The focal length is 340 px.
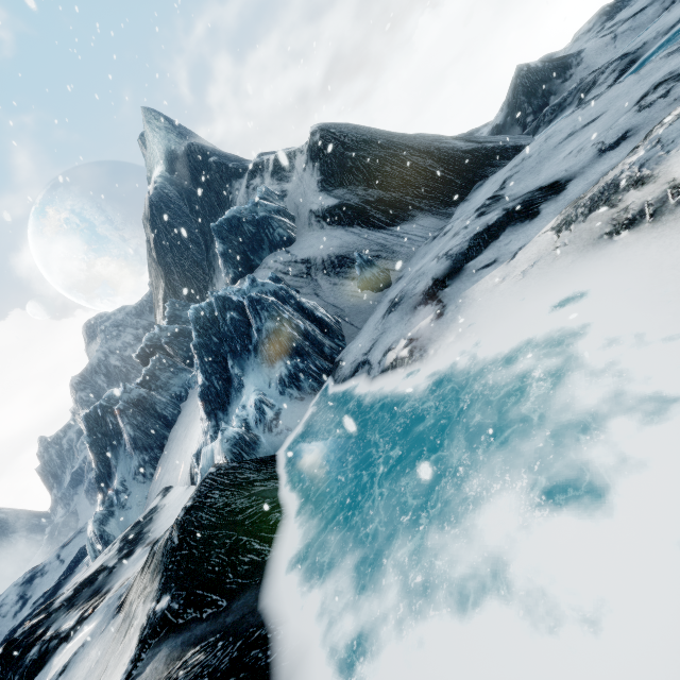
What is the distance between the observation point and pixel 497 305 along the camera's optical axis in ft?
21.4

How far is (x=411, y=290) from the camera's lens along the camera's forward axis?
35.1 feet

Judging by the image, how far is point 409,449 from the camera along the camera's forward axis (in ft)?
18.0

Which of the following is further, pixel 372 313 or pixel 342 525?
pixel 372 313

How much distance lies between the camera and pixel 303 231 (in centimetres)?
2105

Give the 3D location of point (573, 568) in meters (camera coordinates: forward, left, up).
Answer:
(2.62, -1.80, -1.76)

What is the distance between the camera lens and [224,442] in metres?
10.3

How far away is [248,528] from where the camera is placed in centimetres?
627

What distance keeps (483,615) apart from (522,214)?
28.7 ft

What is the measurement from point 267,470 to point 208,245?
102 feet

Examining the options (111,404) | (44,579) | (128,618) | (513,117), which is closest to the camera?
(128,618)

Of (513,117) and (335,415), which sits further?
(513,117)

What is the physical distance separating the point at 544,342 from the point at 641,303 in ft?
3.86

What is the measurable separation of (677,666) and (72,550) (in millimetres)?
48350

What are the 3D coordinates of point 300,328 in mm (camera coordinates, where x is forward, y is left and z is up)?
(14031, 1644, 460)

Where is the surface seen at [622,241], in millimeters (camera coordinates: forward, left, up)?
(4953, -4110, 1432)

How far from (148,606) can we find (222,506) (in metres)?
1.90

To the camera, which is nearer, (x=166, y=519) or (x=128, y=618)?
(x=128, y=618)

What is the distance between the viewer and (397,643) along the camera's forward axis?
10.5 feet

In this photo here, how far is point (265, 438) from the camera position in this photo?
422 inches

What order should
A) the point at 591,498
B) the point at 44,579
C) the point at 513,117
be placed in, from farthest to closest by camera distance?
the point at 44,579 → the point at 513,117 → the point at 591,498

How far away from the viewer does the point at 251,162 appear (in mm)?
33625

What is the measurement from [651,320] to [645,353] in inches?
18.2
